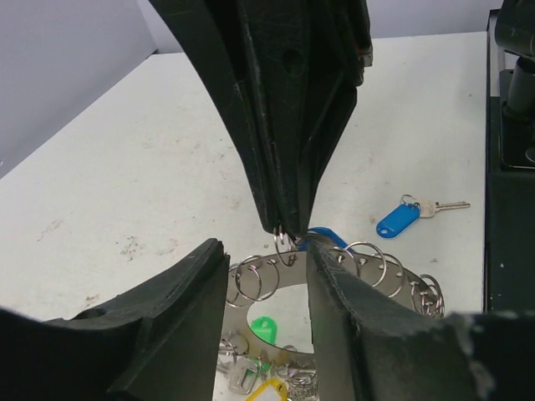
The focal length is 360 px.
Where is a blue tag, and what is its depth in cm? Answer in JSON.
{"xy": [399, 219], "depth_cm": 34.5}
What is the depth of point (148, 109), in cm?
64.9
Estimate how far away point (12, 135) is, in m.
0.638
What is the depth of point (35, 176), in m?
0.570
